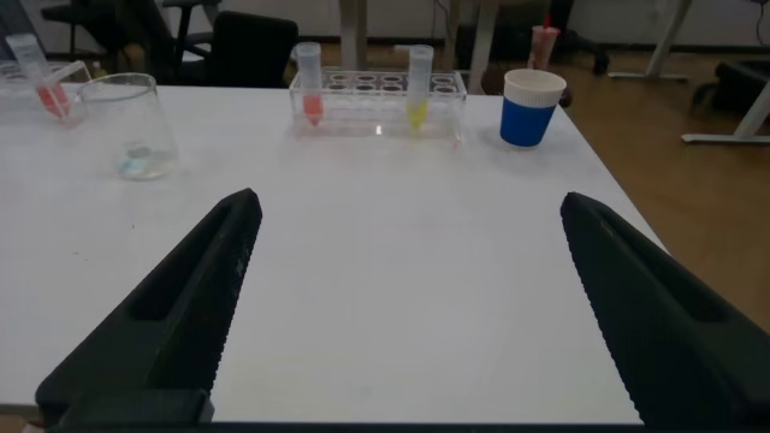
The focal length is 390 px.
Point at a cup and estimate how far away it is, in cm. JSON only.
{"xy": [535, 85], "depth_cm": 53.3}
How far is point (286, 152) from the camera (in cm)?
53.5
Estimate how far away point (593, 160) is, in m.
0.534
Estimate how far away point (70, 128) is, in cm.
57.6
